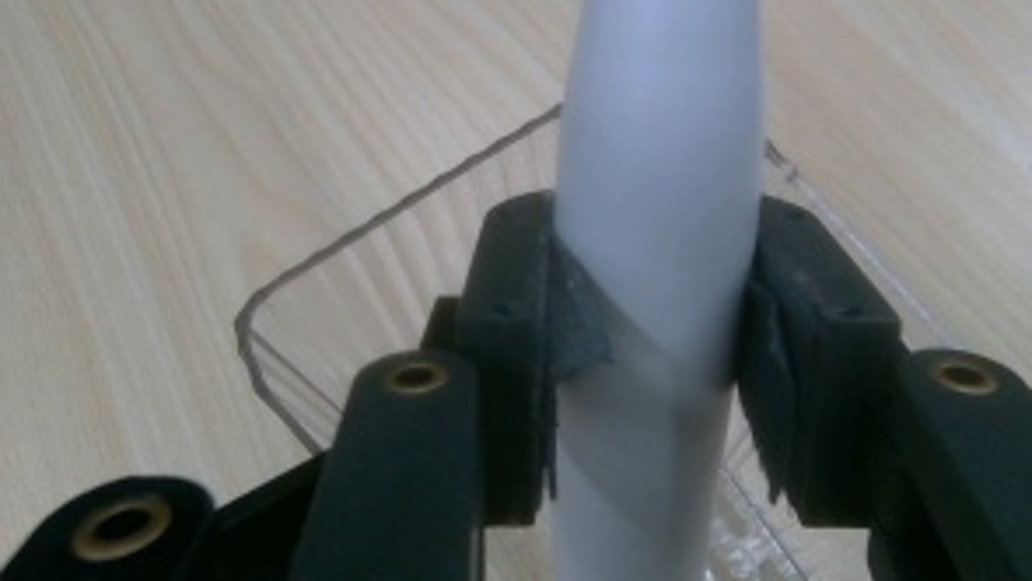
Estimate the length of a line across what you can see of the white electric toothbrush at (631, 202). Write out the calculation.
Actual span ≈ 2.3 cm
Edge pixels: (557, 201), (757, 204)
Span in pixels = √((757 - 557)² + (204 - 201)²) = 200 px
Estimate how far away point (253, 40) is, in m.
0.302
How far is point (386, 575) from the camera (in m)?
0.048
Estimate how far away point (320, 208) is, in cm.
26.0
